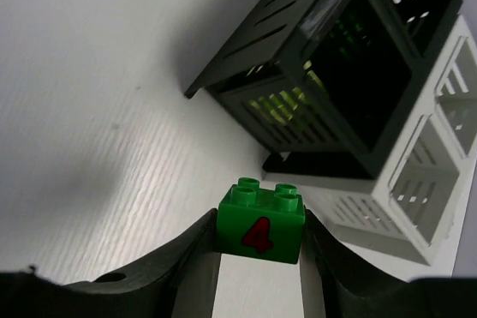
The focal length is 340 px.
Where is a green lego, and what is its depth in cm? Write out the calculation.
Pixel: (259, 220)
Edges: (218, 212), (303, 226)
Span in the image = √((303 - 218)² + (226 - 212)²) = 86 px
Physical span ≈ 3.1 cm
Distance from the camera = focal length · physical span / span in the image = 340 · 3.1 / 86 = 12.3 cm
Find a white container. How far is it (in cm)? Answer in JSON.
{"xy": [396, 214], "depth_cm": 24.4}
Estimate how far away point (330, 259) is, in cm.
9.0
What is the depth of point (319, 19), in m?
0.19
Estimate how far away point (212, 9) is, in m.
0.29
